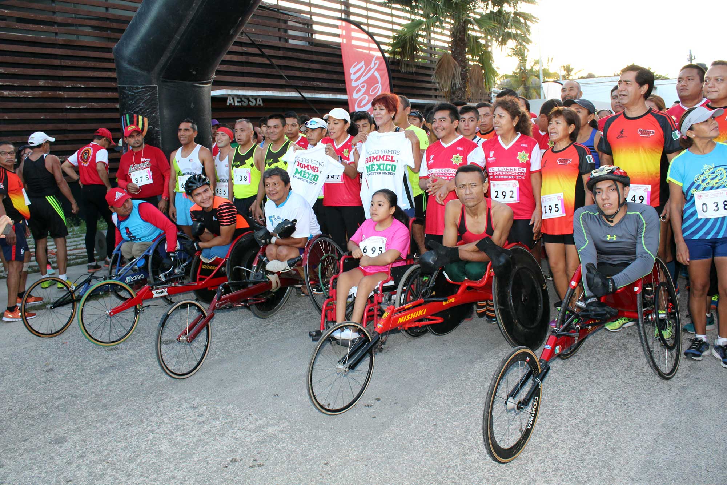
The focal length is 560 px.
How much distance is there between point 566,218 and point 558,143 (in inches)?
27.8

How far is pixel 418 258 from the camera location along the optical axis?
4.92 m

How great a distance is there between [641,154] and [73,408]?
495 cm

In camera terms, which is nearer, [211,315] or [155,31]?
[211,315]

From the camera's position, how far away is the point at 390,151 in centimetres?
573

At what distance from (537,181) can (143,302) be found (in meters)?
4.56

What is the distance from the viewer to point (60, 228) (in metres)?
7.26

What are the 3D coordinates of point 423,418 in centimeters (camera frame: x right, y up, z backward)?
(39, -114, -361)

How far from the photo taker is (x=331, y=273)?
5.80 meters

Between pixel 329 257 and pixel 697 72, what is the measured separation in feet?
14.5

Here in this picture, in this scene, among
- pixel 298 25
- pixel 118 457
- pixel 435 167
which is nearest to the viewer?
pixel 118 457

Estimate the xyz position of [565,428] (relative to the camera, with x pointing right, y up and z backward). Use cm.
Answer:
(123, -114, -341)

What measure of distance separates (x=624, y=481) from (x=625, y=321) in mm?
1483

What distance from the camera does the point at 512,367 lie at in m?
2.97

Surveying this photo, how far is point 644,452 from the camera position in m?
3.12

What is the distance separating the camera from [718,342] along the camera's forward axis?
170 inches

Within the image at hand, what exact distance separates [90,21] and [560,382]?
12.2 meters

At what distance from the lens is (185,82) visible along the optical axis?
722 cm

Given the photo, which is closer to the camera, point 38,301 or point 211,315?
point 211,315

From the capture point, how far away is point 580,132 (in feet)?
19.8

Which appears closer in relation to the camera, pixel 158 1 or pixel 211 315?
pixel 211 315

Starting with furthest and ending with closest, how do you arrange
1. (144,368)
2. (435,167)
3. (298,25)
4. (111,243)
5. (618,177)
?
(298,25) → (111,243) → (435,167) → (144,368) → (618,177)

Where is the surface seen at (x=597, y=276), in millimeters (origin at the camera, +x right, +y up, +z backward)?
(1512, -221, -3605)
